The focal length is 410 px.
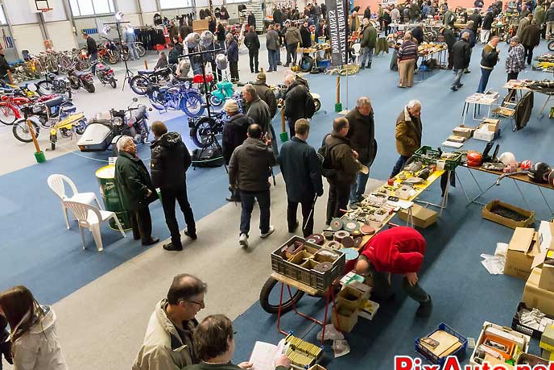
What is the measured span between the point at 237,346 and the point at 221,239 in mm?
1828

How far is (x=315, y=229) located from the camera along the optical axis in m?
5.37

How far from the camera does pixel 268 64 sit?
16055 mm

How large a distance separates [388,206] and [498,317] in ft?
4.89

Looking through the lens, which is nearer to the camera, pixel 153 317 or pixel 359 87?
pixel 153 317

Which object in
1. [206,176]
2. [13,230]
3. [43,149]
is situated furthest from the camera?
[43,149]

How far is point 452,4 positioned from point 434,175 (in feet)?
63.4

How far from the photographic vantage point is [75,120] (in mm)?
8790

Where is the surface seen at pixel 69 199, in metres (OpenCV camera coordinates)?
(-2.60, 0.18, 5.23)

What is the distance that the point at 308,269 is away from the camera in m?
3.41

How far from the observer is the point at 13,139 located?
9213mm

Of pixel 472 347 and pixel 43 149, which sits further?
pixel 43 149

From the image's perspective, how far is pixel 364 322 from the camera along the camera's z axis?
386 centimetres

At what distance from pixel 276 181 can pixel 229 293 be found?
2758 millimetres

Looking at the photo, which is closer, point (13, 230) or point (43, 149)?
point (13, 230)

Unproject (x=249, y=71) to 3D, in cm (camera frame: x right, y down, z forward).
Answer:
(-101, -413, 1517)

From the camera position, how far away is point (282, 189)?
651 centimetres

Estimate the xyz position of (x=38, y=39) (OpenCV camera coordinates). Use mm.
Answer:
(-9429, -5755, 16638)

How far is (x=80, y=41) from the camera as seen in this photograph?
18.5m

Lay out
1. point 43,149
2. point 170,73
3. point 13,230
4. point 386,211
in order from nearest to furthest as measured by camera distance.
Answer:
point 386,211 → point 13,230 → point 43,149 → point 170,73

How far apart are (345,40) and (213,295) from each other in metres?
5.94

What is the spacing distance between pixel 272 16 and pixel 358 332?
2159 centimetres

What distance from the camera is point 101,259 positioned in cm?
507
